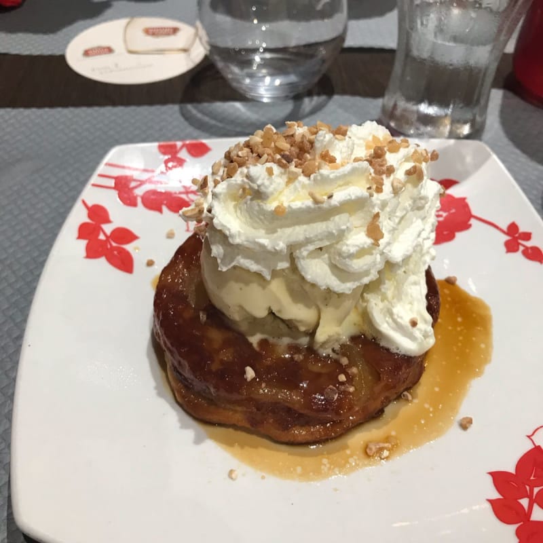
Comparing the round paper coaster at (134, 51) with the whipped cream swirl at (334, 233), the object at greater depth is the round paper coaster.
The whipped cream swirl at (334, 233) is approximately 9.0 cm in width.
End to end, the round paper coaster at (134, 51) spans about 9.3 cm.
The camera's distance to the caramelized pastry crust at (270, 368) comes out to 33.4 cm.
The width of the dessert on plate at (303, 282) is 10.9 cm.
